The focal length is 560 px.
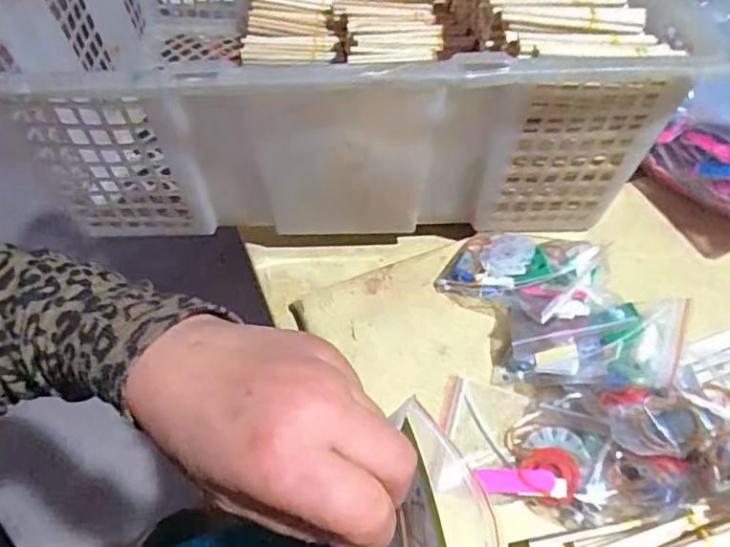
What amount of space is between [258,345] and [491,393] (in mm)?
201

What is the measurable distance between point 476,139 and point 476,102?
0.037m

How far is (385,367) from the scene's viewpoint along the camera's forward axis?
40.0cm

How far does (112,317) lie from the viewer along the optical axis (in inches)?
10.79

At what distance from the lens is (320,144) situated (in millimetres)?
377

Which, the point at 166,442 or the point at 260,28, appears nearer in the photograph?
the point at 166,442

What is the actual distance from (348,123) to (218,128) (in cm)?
8.2

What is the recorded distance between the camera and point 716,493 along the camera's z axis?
0.317 metres

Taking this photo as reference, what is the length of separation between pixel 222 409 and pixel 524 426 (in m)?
0.228

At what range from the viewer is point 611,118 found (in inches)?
14.63

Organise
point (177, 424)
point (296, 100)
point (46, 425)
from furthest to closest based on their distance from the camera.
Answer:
point (46, 425) → point (296, 100) → point (177, 424)

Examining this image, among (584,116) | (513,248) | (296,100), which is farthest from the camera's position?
(513,248)

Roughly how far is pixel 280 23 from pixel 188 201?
26.1cm

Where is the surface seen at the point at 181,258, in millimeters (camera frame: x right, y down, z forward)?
(-159, -13, 485)

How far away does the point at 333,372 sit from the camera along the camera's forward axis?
24.8 centimetres

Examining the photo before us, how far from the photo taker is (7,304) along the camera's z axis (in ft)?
1.032

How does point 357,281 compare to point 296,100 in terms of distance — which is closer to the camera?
point 296,100

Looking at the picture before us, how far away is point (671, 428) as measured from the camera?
32.6 centimetres

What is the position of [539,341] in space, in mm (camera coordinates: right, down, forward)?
(120, 47, 386)

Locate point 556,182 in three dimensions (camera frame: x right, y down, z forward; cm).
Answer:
(14.4, -6.9, 42.1)

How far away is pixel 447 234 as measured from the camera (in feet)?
1.581

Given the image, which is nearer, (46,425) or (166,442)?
(166,442)

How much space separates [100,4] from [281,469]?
0.498 metres
